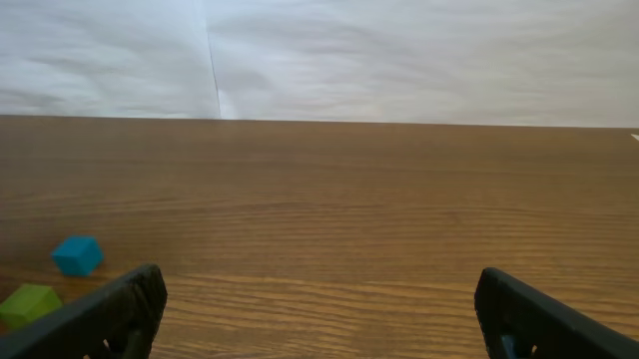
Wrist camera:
[request] Would the NumPy slice img[:, :img.shape[1] // 2] include the small blue cube at (76,254)?
[reply] Yes.
[request] Which way should the green cube at (32,302) slide to get closer to the centre of the photo, left or right?
[reply] Right.
[request] Of the two sideways gaps around the green cube at (32,302), is the gap to the left border the smaller one?
[reply] Yes.
[request] Suppose you trimmed away the left half of the picture. Would most of the small blue cube at (76,254) remain?
[reply] No.
